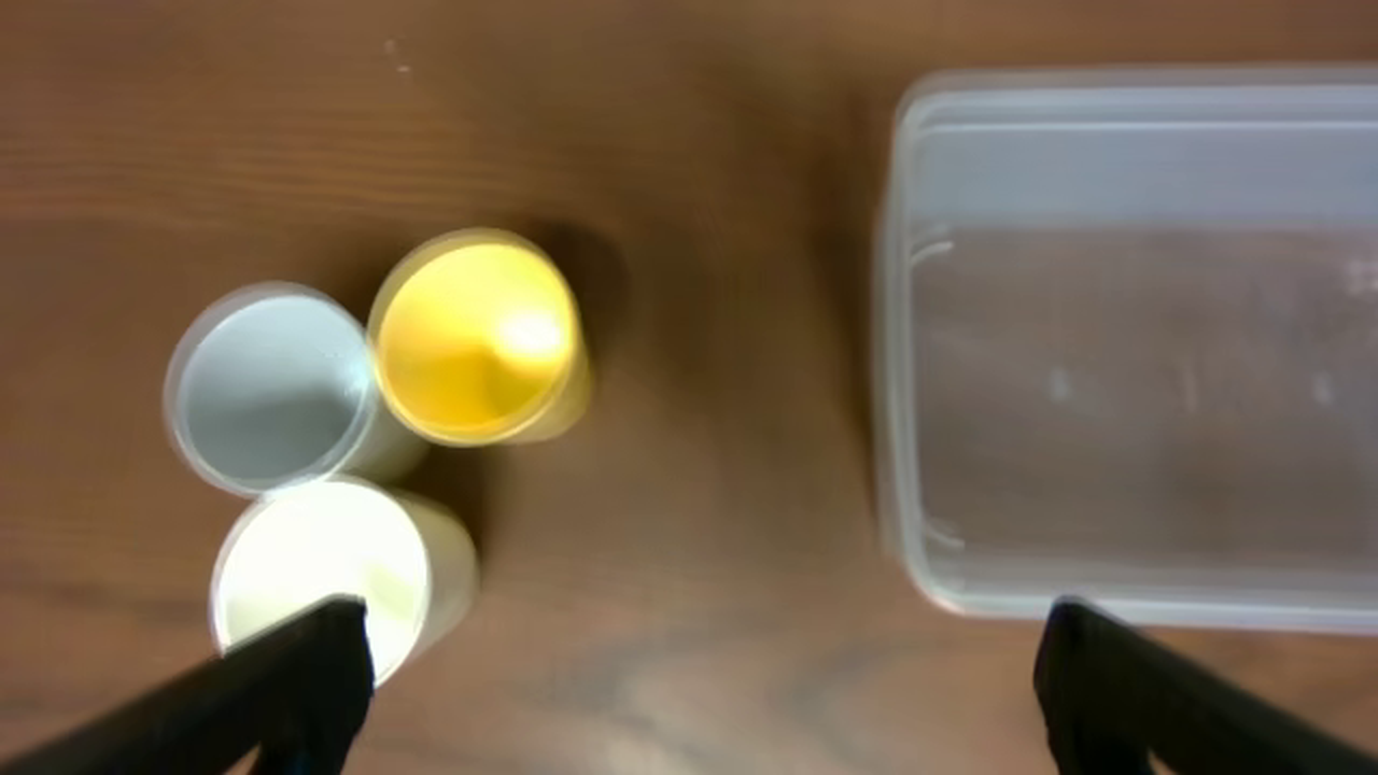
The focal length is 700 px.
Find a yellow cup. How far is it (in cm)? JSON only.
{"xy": [479, 341], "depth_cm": 32.2}
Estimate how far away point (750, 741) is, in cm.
30.8
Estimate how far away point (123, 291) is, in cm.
35.4
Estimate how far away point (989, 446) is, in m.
0.32
